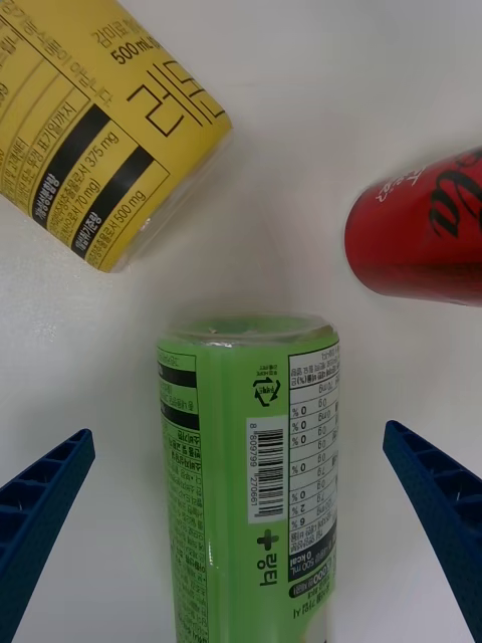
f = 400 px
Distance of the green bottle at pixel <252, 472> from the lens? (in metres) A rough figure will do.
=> 0.11 m
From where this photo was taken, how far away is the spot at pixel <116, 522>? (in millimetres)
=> 174 mm
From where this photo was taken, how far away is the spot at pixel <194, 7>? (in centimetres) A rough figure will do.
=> 15 cm
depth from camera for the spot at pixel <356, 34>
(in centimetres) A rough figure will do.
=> 17 cm
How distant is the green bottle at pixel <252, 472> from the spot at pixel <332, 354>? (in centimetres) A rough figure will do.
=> 4 cm
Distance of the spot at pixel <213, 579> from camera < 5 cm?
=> no
